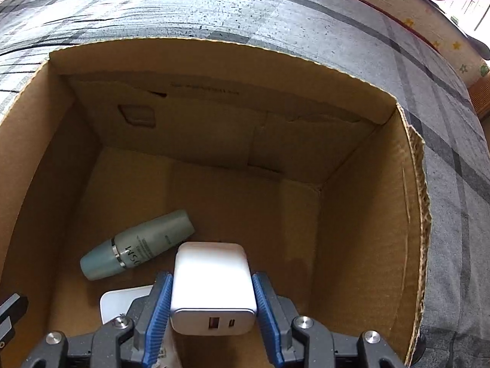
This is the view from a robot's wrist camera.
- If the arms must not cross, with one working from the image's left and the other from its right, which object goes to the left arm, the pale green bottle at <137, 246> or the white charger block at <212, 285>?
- the pale green bottle
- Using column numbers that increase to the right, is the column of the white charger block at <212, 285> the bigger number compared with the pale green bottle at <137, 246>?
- yes
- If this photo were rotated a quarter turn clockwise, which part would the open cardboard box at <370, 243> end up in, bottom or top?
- bottom
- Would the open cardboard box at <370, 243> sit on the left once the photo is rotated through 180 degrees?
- yes
